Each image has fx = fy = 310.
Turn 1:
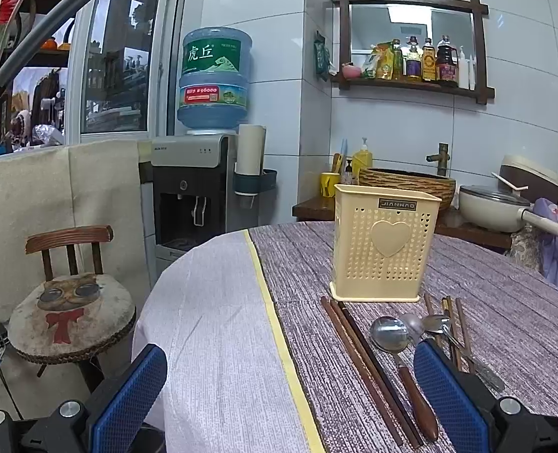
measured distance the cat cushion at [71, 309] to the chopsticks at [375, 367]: 59.7 cm
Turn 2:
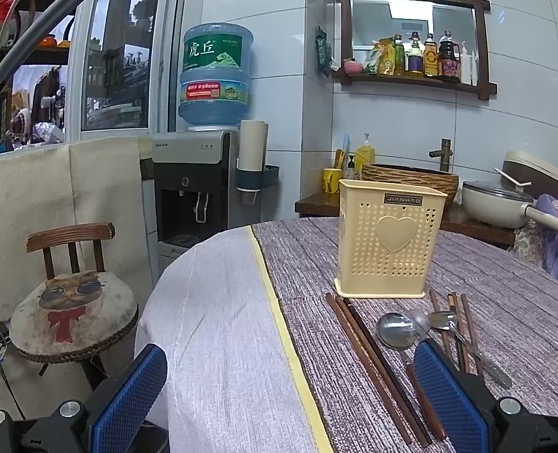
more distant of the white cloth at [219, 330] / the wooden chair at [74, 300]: the wooden chair
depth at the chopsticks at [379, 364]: 26.7 cm
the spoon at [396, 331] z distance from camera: 29.8 cm
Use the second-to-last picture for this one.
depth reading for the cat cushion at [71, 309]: 52.3 cm
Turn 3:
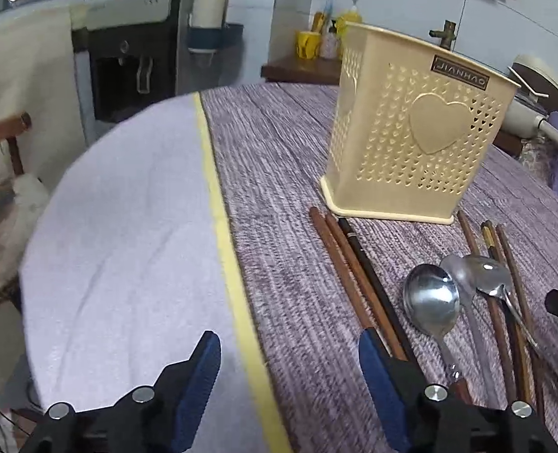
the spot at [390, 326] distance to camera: 16.9 cm
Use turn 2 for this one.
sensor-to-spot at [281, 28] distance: 101.8 cm
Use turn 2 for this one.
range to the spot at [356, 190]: 36.5 cm
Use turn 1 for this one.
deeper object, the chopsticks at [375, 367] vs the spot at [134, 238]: the spot at [134, 238]
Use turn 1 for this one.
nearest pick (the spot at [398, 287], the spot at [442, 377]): the spot at [442, 377]
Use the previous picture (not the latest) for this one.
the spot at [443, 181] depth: 93.2 cm
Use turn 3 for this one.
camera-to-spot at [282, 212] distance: 25.0 cm
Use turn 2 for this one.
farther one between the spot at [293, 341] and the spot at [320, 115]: the spot at [320, 115]
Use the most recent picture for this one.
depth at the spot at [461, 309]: 18.7 cm
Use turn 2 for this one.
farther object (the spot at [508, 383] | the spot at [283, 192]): the spot at [283, 192]
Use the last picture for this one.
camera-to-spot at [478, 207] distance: 30.6 cm
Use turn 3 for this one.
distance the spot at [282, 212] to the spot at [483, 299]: 17.9 cm
